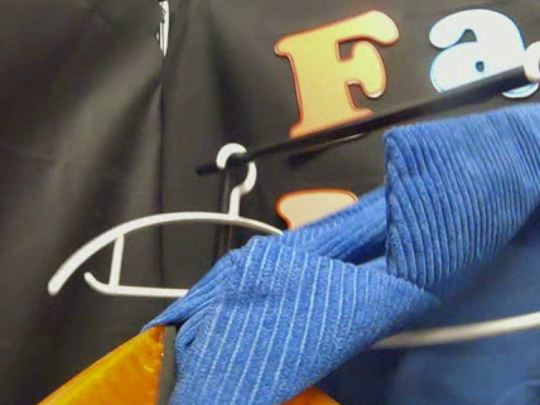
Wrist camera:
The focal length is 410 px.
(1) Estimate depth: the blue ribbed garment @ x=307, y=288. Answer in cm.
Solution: 13.0 centimeters.
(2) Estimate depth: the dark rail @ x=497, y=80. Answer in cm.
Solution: 20.8 centimeters.
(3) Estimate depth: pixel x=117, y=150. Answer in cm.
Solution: 78.3 centimeters.
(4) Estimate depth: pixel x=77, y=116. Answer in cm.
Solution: 71.1 centimeters.
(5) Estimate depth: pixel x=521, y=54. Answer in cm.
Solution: 64.7 centimeters.
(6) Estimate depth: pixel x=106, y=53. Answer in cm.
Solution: 80.7 centimeters.
